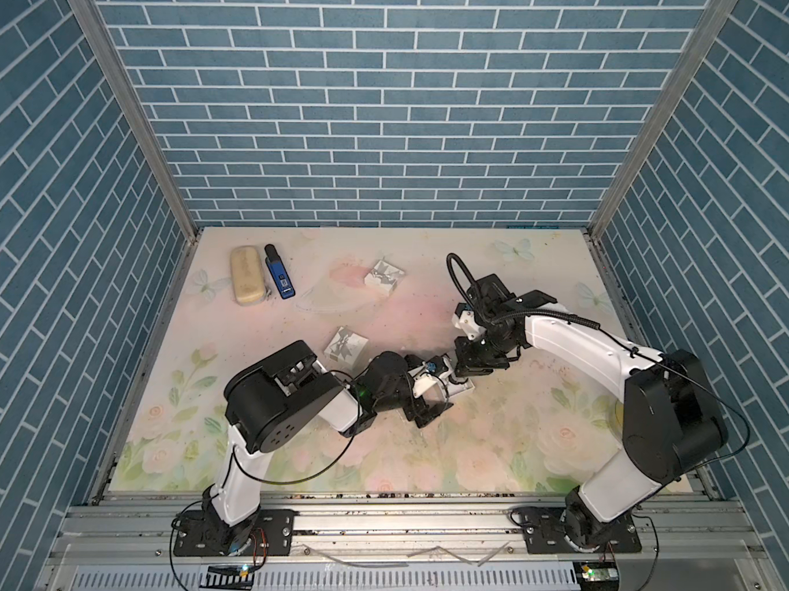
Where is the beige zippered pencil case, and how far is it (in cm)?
(248, 287), 105.1 cm
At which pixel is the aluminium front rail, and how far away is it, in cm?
(347, 554), 74.0 cm
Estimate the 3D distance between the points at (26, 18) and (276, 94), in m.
0.433
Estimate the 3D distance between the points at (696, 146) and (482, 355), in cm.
64.3
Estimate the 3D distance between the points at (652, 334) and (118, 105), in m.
1.345
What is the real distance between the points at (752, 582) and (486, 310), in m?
0.639
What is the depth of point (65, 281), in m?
0.768
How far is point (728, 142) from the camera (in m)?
0.812
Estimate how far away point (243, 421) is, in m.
0.519
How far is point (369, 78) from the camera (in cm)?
92.4
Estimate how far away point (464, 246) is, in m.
1.226
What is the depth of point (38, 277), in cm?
70.7
